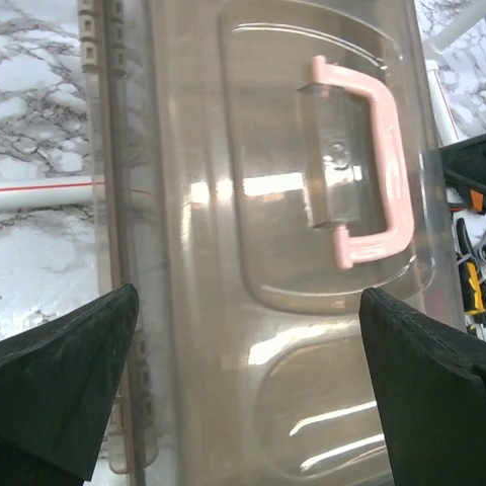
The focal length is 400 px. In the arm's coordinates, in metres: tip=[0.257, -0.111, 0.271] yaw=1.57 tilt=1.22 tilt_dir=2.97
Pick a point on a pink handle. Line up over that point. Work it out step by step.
Pink handle: at (373, 247)
Spot straight below the gripper: (216, 311)
Gap right in the image ≈ 0.087 m
Gap up in the image ≈ 0.041 m
Image right, in the arm's axes = (cos(yaw), sin(yaw)) = (cos(1.57), sin(1.57)) = (0.001, 1.000)
Image up, in the arm's axes = (-sin(yaw), cos(yaw)) = (-1.000, 0.001)
Move = gap right × image right + gap up × image up = 0.087 × (0.001, 1.000) + 0.041 × (-1.000, 0.001) = (-0.041, 0.087) m
New position = tip + move = (0.257, -0.111) + (-0.041, 0.087) = (0.216, -0.024) m
Length of the move = √((-0.041)² + 0.087²) = 0.096 m
Lined up already (within 0.02 m)? 0.096 ≥ 0.02, so no
